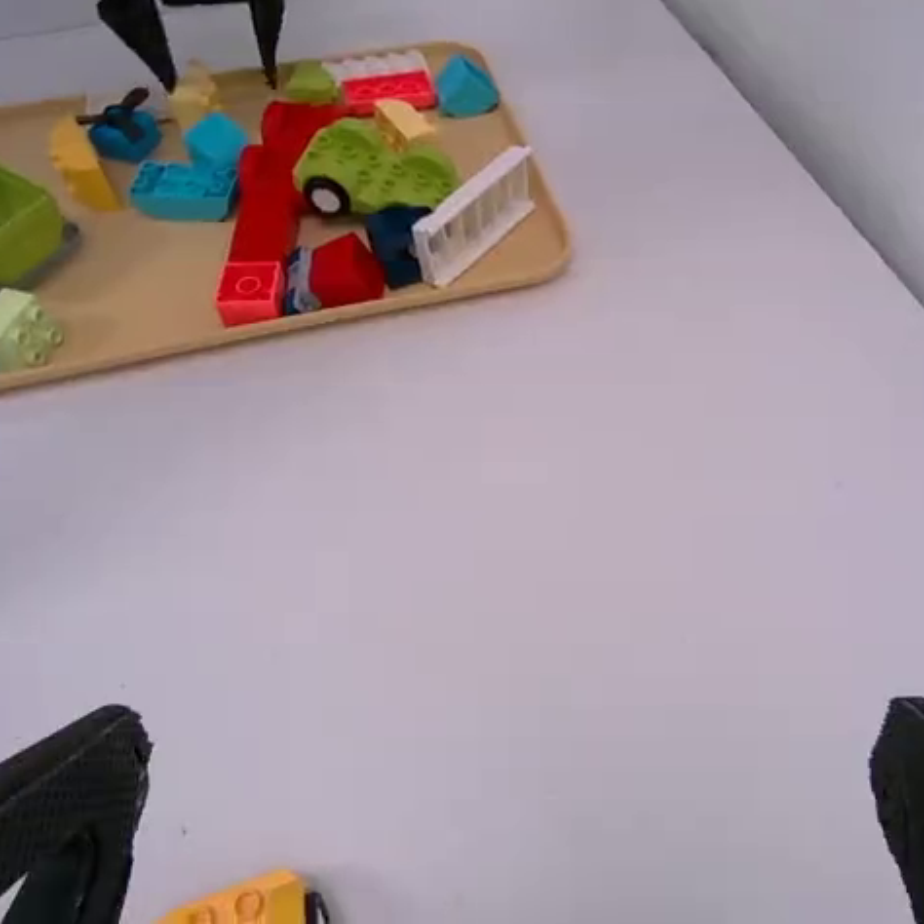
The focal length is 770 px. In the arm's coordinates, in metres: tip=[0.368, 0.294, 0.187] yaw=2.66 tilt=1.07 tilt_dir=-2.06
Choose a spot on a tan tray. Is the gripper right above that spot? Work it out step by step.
Tan tray: at (129, 299)
Going straight down, the gripper lands at: (509, 917)
Error right in the image ≈ -0.223 m
Error up in the image ≈ 0.311 m
Image right, in the arm's axes = (cos(yaw), sin(yaw)) = (cos(2.66), sin(2.66)) = (-0.886, 0.463)
Image up, in the arm's axes = (-sin(yaw), cos(yaw)) = (-0.463, -0.886)
Move = error right × image right + error up × image up = -0.223 × (-0.886, 0.463) + 0.311 × (-0.463, -0.886) = (0.054, -0.379) m
Target = tip + move = (0.368, 0.294) + (0.054, -0.379) = (0.422, -0.085) m
Distance to move = √(0.054² + (-0.379)²) = 0.383 m
Lined up (within 0.02 m)? 0.383 ≥ 0.02, so no
